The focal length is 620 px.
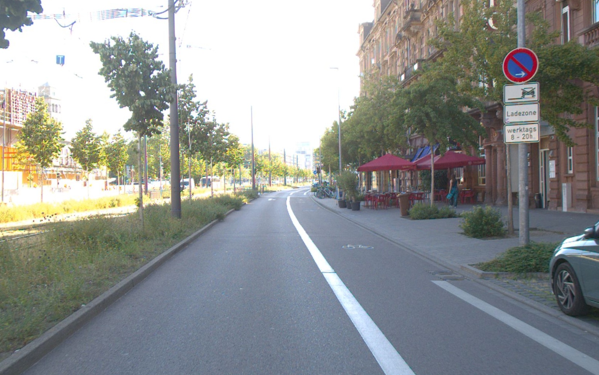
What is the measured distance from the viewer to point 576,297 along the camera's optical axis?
7.46m

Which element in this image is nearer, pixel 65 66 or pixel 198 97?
pixel 65 66

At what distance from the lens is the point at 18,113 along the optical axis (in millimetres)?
67154

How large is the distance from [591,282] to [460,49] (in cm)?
1146

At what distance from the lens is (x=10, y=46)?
677cm

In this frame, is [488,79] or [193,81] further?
[193,81]

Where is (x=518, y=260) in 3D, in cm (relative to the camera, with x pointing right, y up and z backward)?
(372, -119, -1068)

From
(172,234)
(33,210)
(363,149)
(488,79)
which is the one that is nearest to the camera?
(172,234)

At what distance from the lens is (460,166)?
32402 millimetres

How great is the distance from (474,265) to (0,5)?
9064 millimetres

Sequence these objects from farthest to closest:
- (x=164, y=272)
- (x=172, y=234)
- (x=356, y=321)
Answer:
1. (x=172, y=234)
2. (x=164, y=272)
3. (x=356, y=321)

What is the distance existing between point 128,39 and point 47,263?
754 centimetres

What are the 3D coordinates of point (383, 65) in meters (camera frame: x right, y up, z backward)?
(8.03, 11.13, -59.77)

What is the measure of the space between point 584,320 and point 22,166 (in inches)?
2488

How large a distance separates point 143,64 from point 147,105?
1266 millimetres

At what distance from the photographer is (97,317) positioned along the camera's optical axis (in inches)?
279

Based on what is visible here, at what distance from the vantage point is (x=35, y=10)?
6.65 metres

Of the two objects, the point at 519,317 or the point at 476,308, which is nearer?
the point at 519,317

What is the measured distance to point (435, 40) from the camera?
17775mm

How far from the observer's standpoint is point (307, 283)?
1010 cm

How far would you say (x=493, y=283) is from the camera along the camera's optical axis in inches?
398

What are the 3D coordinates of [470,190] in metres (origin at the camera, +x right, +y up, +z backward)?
(8.91, -0.13, -32.69)

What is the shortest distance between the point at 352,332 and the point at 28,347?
3.28 meters
